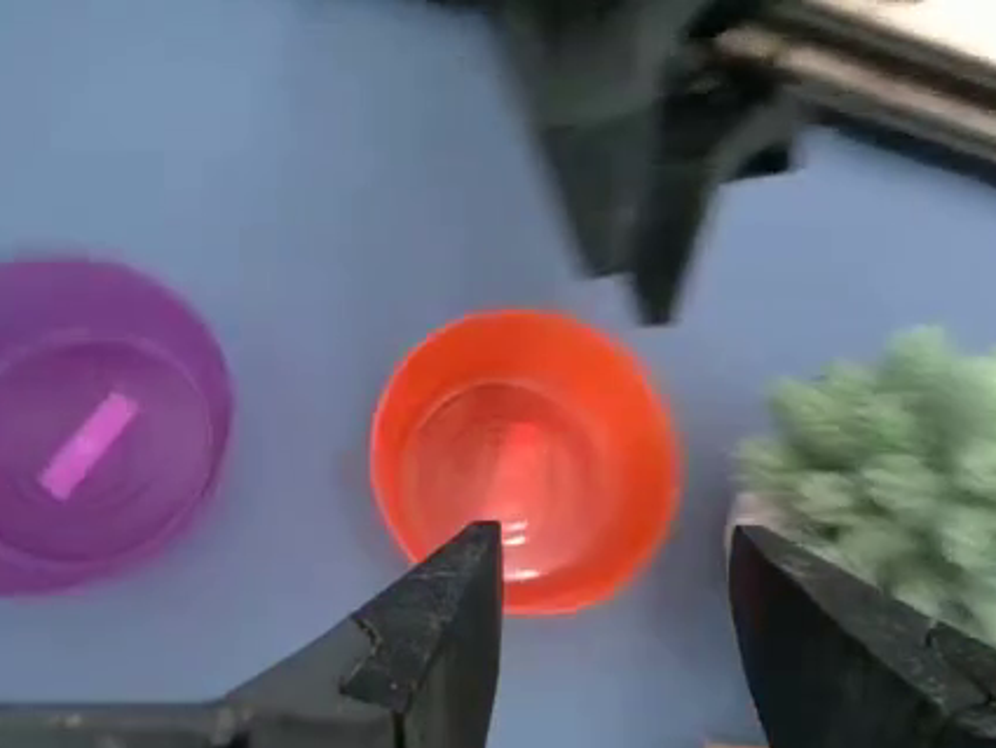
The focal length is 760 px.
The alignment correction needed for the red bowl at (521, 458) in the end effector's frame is 0.020m left and 0.081m down.
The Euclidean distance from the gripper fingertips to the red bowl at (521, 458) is 0.240m.
